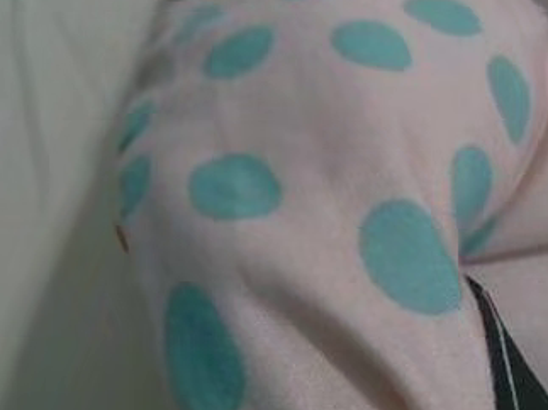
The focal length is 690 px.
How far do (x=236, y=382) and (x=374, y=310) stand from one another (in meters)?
0.015

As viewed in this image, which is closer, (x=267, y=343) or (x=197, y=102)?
(x=267, y=343)

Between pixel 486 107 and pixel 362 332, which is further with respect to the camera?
pixel 486 107

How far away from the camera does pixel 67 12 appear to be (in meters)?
0.394

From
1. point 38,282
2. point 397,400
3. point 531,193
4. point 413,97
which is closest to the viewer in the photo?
point 397,400

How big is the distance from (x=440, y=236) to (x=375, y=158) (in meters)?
0.012

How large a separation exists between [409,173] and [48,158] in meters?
0.285

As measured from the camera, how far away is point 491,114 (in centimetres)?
9.5

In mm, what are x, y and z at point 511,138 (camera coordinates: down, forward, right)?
(-10, 97, 35)

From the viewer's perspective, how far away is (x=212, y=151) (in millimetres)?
81

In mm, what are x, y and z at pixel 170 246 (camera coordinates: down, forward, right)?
(4, 75, -11)

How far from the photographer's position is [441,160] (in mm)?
84

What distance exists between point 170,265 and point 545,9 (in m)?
0.085

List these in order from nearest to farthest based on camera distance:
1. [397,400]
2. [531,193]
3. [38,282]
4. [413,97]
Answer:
[397,400] → [413,97] → [531,193] → [38,282]

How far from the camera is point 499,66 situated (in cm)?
10.0

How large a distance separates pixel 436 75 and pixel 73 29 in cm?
33.1

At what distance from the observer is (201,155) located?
0.081m

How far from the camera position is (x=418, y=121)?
85mm

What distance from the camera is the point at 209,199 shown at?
0.075m

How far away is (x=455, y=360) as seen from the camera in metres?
0.069

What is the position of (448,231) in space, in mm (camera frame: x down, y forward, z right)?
(3, 78, 20)

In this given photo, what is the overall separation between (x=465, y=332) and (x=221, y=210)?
2.9 centimetres

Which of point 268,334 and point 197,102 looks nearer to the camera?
point 268,334
